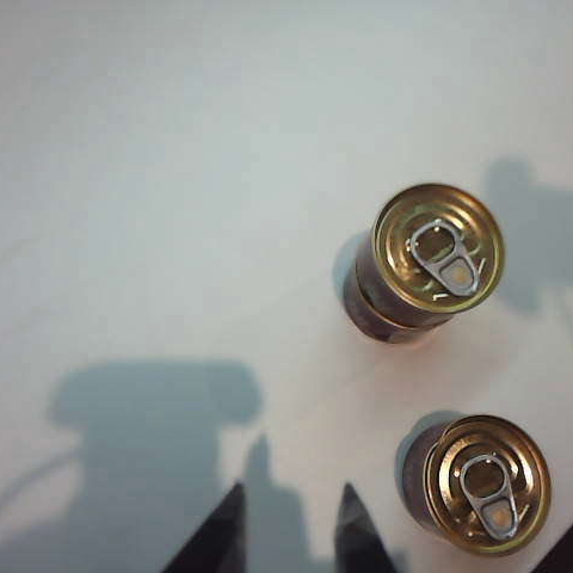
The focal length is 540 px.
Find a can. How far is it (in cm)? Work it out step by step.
Position in the image: (475, 472)
Edge pixels: (402, 485), (549, 485)
Apparent span = 549 − 402 = 147 px
Actual span ≈ 6.1 cm
Distance from the camera = focal length × actual span ÷ apparent span = 540 × 6.1 ÷ 147 = 22.4 cm
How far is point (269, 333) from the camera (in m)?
0.264
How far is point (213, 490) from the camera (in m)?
0.238
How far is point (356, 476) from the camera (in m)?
0.249
